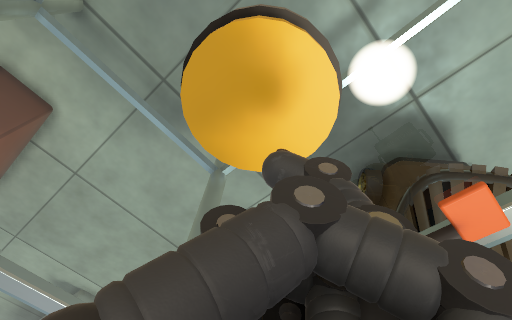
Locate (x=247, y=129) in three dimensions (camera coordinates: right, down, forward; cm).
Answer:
(-0.6, -2.0, 18.9)

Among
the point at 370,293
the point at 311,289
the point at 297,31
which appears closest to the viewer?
the point at 370,293

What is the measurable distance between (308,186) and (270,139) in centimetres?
12.6

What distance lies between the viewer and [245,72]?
0.170 meters

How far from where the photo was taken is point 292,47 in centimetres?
16.1

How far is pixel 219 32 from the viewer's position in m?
0.160

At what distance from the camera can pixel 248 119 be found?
0.186 metres

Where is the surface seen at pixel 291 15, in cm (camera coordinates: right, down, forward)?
(2.1, -8.5, 16.9)

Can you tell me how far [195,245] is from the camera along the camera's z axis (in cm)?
5.2

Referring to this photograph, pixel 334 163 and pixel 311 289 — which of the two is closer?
pixel 311 289

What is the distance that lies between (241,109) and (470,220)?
0.230 meters

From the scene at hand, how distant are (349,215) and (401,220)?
4.1 centimetres

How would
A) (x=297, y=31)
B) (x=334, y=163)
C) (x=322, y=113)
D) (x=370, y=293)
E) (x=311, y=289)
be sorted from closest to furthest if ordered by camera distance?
(x=370, y=293) < (x=311, y=289) < (x=334, y=163) < (x=297, y=31) < (x=322, y=113)

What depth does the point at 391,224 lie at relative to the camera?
0.199 ft

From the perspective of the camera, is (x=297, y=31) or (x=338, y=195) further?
(x=297, y=31)

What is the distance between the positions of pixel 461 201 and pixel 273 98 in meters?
0.193

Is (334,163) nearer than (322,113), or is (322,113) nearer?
(334,163)

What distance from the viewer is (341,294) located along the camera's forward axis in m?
0.072

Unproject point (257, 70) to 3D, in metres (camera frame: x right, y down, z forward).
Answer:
(0.001, -0.053, 0.169)

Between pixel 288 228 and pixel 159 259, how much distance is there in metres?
0.025

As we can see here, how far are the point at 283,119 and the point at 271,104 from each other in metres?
0.013

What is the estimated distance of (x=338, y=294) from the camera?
0.236 feet

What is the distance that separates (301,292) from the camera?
78 mm
